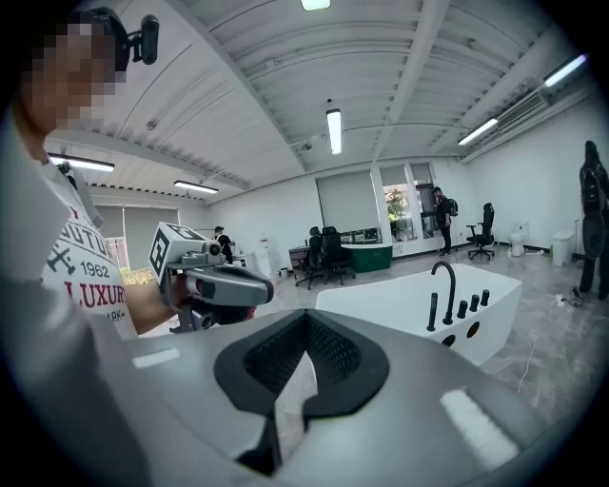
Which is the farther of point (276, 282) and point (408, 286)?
point (276, 282)

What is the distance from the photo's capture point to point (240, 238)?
4288 mm

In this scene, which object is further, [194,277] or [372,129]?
[372,129]

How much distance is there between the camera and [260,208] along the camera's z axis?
4093mm

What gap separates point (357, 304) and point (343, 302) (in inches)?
4.78

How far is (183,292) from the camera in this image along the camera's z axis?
147 mm

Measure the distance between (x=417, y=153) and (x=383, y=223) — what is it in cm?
220.2

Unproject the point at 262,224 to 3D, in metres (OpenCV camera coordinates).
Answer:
(-1.405, -0.440, 4.119)

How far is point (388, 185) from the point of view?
3481mm

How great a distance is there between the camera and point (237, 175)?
3.328 m

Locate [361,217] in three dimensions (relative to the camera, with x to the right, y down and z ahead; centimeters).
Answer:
(142.5, -61.7, 378.6)

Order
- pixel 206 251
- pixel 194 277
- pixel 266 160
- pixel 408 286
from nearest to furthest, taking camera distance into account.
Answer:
pixel 194 277
pixel 206 251
pixel 408 286
pixel 266 160

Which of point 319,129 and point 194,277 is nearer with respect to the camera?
point 194,277

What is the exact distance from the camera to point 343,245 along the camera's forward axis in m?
3.348

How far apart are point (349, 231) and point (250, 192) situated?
10.448 ft

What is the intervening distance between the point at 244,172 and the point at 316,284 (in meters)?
3.215

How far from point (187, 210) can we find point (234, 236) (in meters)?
1.762

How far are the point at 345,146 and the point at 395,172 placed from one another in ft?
5.474

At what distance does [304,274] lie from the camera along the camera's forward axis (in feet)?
10.942

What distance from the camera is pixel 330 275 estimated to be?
10.539 feet

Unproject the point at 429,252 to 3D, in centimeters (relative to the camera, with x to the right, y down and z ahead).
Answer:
(330.4, 35.4, 324.5)

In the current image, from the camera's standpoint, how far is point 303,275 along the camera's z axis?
11.031 ft

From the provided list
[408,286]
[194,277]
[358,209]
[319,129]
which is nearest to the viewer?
[194,277]
